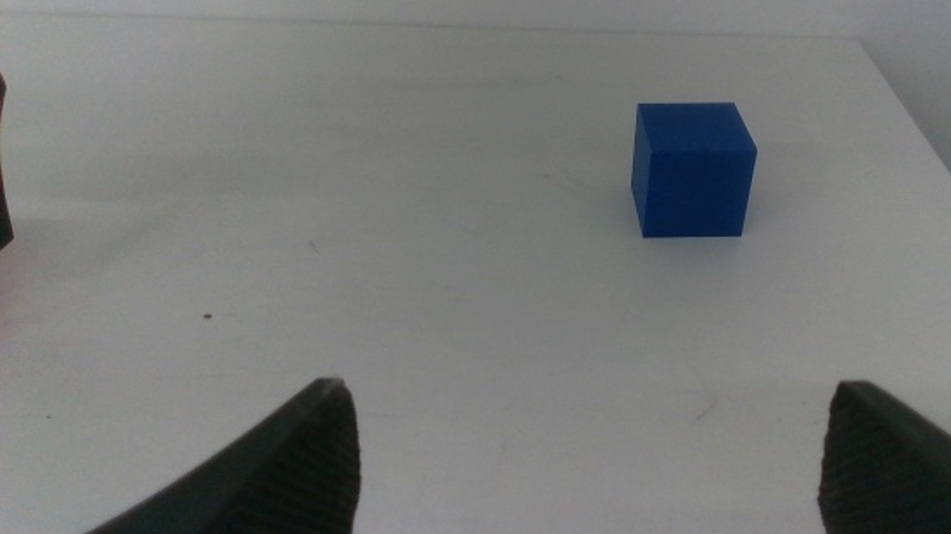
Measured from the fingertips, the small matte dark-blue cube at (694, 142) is 0.27 meters away.
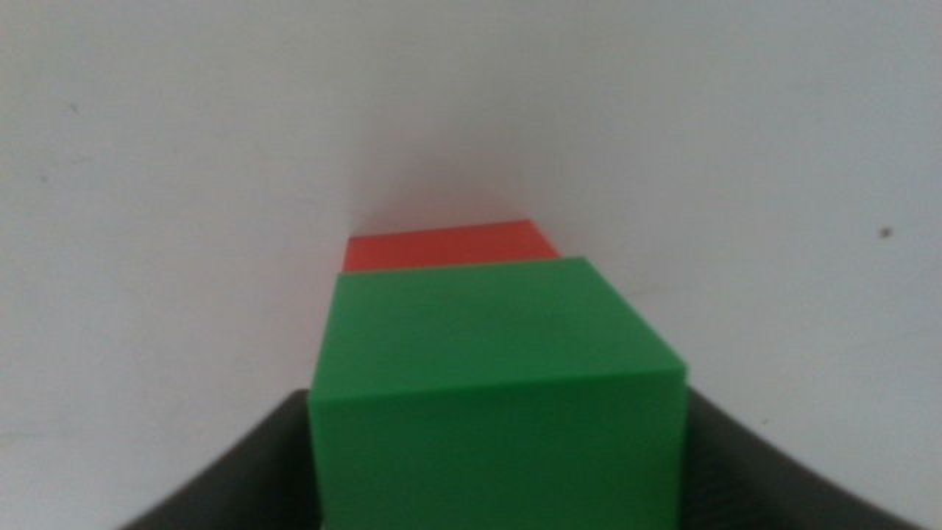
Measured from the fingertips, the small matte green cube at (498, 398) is 0.02 meters away.
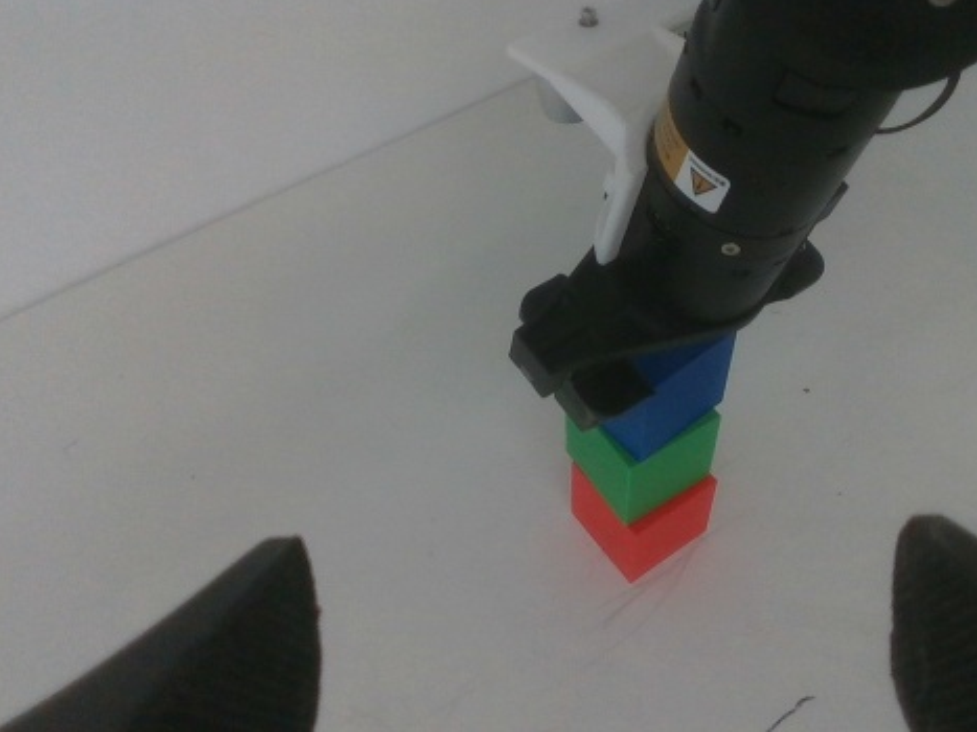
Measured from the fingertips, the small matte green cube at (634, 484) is 0.29 meters away.
